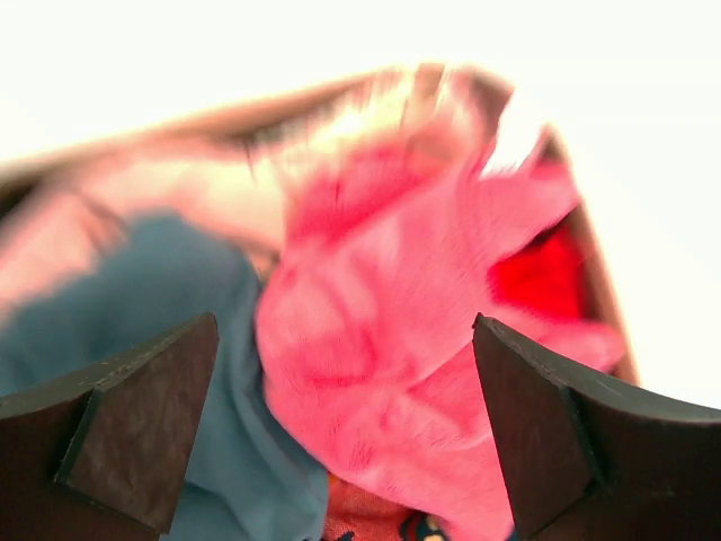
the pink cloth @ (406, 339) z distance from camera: 23.5 cm.
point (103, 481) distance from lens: 8.5 cm.
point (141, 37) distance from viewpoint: 36.5 cm.
